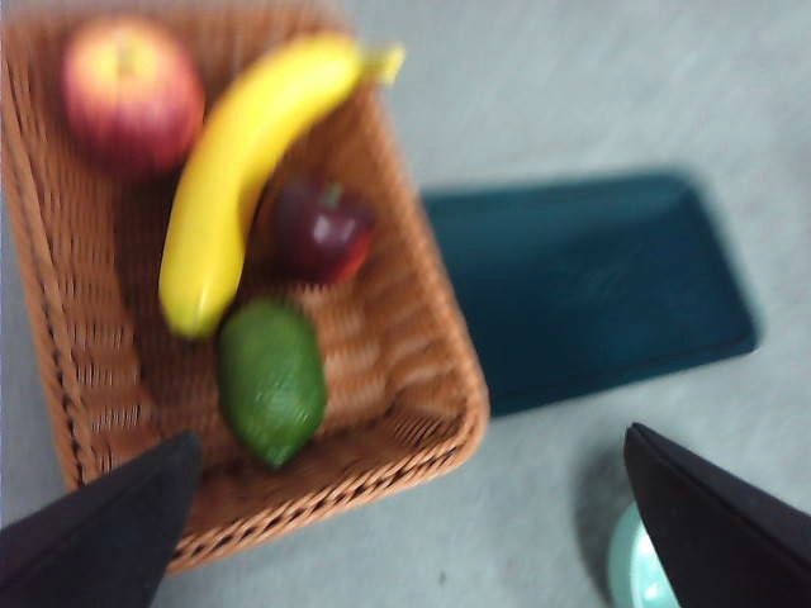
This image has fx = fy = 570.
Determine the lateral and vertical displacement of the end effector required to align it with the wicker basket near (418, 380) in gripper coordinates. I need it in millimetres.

The gripper should go 1 mm right and 86 mm down.

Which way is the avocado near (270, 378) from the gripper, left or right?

I'd say left.

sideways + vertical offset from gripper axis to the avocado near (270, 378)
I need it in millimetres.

The alignment correction needed for the avocado near (270, 378) in the gripper's frame is 71 mm left and 61 mm down.

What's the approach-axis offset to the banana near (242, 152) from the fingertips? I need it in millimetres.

Approximately 224 mm.

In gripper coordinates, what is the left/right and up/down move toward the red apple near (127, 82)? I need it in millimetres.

To line the gripper up with the red apple near (127, 82) in its own frame, it should move 143 mm left and 74 mm up.

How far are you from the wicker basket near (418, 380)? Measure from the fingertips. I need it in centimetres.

That's about 20.8 cm.

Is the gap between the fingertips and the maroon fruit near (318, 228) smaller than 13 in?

Yes.

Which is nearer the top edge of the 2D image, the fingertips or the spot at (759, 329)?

The spot at (759, 329) is closer to the top edge than the fingertips.

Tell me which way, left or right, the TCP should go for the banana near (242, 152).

For the banana near (242, 152), it's left.

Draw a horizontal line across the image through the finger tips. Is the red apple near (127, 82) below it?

No.

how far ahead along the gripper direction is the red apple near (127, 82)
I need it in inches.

Approx. 7.9 in.

